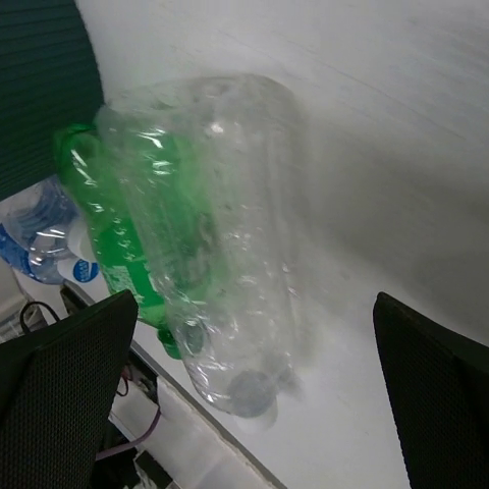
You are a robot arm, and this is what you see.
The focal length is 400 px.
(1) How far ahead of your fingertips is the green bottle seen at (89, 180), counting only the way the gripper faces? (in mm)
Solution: About 67 millimetres.
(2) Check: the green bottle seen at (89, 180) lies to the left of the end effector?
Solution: Yes.
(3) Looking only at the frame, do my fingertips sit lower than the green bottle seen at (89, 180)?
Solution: Yes.
